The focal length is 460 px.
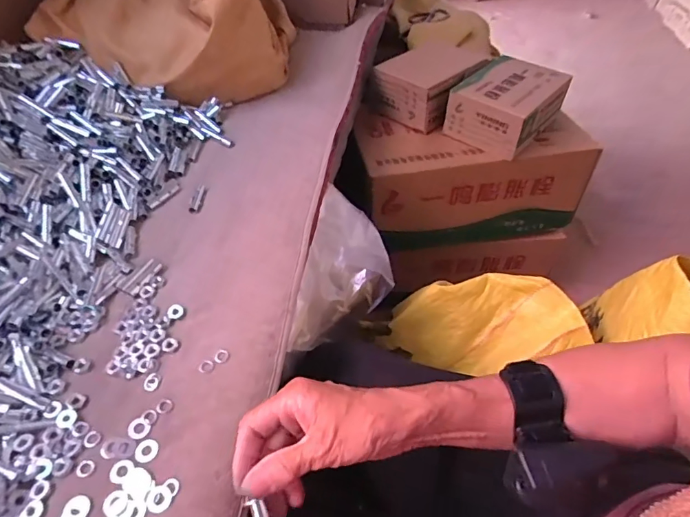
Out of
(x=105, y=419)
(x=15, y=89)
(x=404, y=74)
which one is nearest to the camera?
(x=105, y=419)

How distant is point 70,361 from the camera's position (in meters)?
0.398

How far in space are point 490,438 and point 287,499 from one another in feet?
0.492

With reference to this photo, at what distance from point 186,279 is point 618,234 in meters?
1.035

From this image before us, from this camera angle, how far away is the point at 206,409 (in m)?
0.376

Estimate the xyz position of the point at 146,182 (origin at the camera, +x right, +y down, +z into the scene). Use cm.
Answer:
(-22.9, -8.8, 53.8)

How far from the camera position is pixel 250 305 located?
0.438m

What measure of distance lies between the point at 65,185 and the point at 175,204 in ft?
0.366

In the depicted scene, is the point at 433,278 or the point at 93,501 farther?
the point at 433,278

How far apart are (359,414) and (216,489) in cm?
12.3

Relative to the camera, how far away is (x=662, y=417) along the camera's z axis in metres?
0.323

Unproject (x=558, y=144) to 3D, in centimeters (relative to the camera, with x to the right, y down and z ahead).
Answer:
(34.3, -18.4, 74.8)

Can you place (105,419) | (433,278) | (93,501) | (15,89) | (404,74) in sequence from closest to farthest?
(93,501) < (105,419) < (15,89) < (404,74) < (433,278)

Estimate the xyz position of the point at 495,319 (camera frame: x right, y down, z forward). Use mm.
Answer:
(196, 79, 604)

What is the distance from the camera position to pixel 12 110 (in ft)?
1.706

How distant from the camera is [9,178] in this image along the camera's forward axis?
49.1cm

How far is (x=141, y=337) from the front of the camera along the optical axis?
16.57 inches

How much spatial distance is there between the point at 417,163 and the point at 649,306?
362 mm

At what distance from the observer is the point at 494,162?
718mm

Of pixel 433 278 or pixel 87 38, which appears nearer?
pixel 87 38

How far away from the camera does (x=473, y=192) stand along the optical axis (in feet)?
2.475

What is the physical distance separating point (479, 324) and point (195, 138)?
44.7cm

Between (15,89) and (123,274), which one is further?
(15,89)
